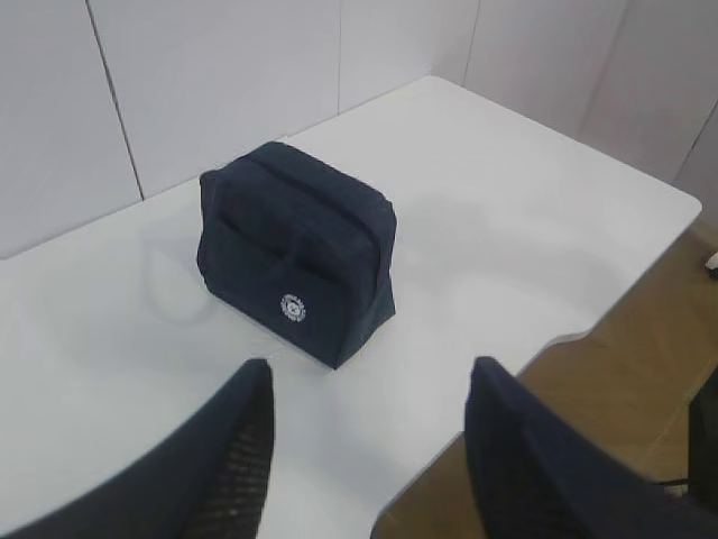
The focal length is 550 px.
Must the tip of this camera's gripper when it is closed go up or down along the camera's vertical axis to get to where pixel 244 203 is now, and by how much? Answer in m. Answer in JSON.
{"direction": "up", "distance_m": 0.081}

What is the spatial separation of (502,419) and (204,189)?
21.86 inches

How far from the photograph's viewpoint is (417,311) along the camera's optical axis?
702 mm

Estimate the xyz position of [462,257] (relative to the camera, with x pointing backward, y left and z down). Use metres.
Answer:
(-0.784, -0.148, 0.009)

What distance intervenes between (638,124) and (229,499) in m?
2.13

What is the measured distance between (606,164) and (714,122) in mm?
1136

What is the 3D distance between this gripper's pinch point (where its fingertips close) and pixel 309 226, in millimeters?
431

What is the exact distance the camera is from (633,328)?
5.569 ft

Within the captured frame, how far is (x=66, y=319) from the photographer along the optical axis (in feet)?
2.16

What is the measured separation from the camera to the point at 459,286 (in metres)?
0.74

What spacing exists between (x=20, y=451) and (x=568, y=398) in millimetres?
1331

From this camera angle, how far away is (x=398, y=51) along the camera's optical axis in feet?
3.58

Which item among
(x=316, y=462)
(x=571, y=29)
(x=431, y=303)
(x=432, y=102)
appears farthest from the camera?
(x=571, y=29)

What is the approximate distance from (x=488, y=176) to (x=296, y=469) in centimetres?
59.4

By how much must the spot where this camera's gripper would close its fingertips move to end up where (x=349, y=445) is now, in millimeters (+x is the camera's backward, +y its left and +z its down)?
(-440, 12, 164)

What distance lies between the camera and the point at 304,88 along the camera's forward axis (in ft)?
3.17

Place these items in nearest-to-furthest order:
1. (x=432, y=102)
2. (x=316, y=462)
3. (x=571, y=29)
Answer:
(x=316, y=462) < (x=432, y=102) < (x=571, y=29)

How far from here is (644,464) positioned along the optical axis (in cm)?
137.7

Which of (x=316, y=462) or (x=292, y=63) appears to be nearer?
(x=316, y=462)

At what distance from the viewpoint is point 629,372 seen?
1578 mm

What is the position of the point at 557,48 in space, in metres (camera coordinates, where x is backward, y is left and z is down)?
(-1.537, -0.547, -0.559)

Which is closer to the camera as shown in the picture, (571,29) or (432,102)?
(432,102)

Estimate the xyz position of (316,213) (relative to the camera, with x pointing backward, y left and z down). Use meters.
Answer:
(-0.562, 0.043, -0.038)

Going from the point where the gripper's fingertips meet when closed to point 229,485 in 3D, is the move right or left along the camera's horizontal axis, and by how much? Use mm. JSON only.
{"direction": "left", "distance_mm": 22}

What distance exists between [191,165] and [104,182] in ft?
0.46

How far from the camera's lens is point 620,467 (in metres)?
0.08

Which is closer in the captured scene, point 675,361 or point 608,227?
point 608,227
